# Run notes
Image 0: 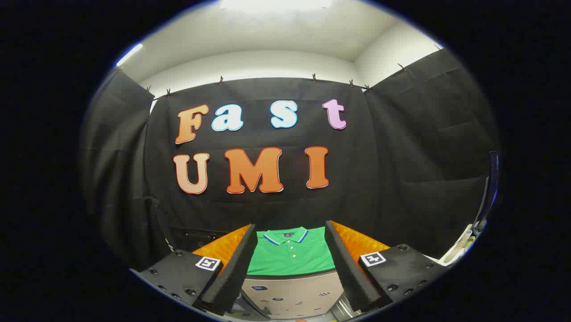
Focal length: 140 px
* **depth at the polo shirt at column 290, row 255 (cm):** 37.0
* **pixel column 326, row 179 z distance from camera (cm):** 101.2
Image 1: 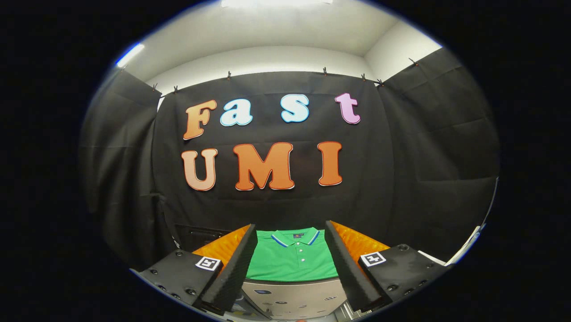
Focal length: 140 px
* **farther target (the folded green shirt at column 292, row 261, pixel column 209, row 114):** pixel column 209, row 114
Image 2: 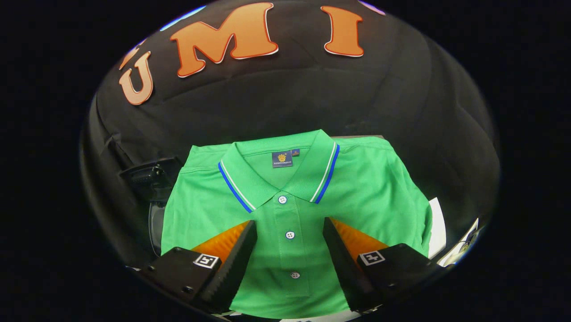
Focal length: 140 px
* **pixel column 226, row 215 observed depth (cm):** 13.4
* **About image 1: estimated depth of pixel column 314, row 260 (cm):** 31.7
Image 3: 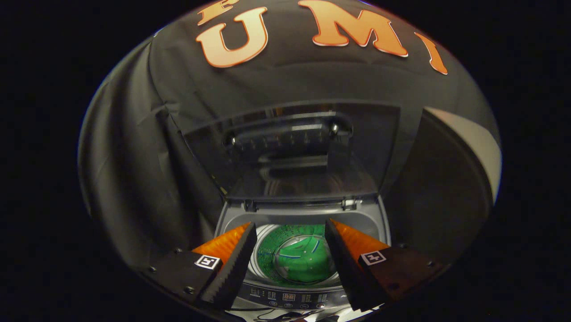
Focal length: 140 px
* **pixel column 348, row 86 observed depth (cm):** 40.2
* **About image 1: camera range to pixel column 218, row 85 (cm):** 88.7
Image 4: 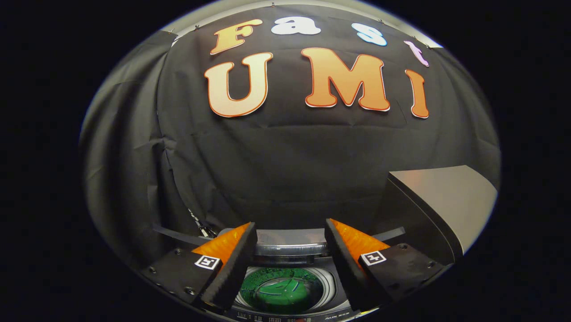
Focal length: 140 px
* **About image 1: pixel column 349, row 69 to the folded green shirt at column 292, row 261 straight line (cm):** 177.4
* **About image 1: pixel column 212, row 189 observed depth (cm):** 86.1
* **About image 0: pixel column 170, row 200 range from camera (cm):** 79.3
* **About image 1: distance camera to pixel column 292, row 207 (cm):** 90.6
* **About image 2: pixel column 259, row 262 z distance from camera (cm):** 10.1
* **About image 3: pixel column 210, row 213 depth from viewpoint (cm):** 74.6
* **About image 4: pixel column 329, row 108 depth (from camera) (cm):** 48.7
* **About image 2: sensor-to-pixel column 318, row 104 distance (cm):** 56.5
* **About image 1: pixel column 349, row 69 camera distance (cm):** 110.1
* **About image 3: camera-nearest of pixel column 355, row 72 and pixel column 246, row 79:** pixel column 355, row 72
